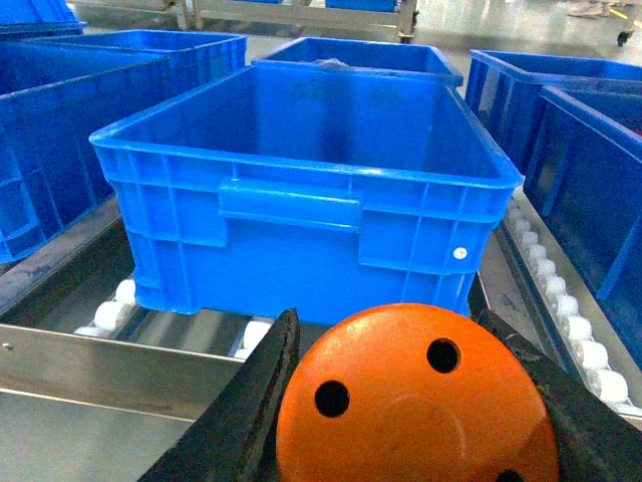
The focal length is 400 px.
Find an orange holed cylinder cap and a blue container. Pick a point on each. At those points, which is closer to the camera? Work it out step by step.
Orange holed cylinder cap: pixel (406, 394), depth: about 6.4 cm
Blue container: pixel (328, 193), depth: about 28.0 cm
Comparison: 6.4 < 28.0
Closer: orange holed cylinder cap
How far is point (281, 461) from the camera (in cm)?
6.4
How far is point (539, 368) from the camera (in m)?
0.075
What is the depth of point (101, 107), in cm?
53.6
